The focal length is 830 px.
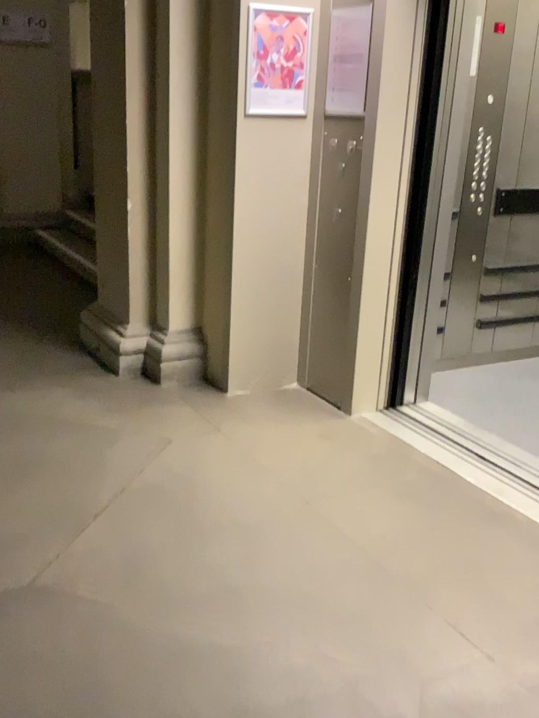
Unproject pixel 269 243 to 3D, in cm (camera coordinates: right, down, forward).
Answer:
(0, -56, 404)

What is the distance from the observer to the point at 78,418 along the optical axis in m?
3.74

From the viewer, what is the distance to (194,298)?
4.19 metres

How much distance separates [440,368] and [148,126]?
199cm

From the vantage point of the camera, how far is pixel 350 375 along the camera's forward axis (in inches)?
155

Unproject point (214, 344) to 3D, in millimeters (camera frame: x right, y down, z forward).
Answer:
(-275, -71, 4157)

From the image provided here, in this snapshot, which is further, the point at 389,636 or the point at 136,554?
the point at 136,554

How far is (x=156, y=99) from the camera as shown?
4.03 m

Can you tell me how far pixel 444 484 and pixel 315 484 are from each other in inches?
20.0

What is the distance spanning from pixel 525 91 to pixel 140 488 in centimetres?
283

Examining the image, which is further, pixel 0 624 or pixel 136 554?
pixel 136 554

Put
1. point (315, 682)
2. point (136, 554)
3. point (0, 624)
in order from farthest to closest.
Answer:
1. point (136, 554)
2. point (0, 624)
3. point (315, 682)

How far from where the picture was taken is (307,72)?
149 inches

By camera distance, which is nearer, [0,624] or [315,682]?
[315,682]

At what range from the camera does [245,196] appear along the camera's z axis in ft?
13.0

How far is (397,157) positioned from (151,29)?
1.35 m

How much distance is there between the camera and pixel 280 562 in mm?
2673

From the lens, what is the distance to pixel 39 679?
2.08m

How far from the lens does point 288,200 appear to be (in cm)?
398

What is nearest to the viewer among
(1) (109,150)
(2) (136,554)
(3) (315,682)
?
(3) (315,682)

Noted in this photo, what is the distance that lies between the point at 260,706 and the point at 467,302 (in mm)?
2968

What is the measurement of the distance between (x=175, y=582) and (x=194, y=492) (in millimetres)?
620

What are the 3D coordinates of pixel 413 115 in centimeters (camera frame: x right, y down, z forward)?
(61, -104, 360)
